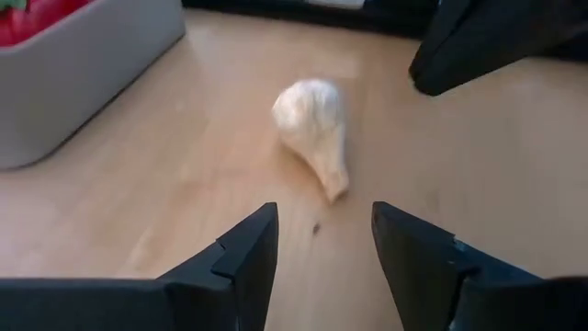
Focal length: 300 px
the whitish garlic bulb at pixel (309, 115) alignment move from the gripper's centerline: Left 4 mm, up 29 mm.
